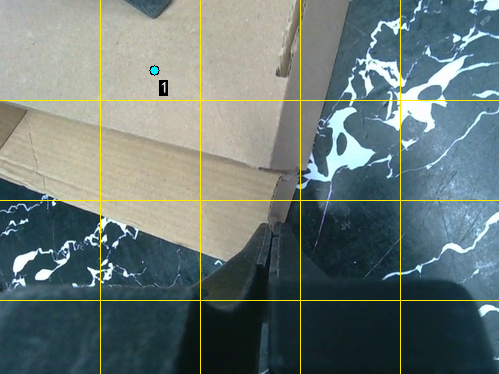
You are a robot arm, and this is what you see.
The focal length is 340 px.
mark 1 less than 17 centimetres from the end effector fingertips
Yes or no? Yes
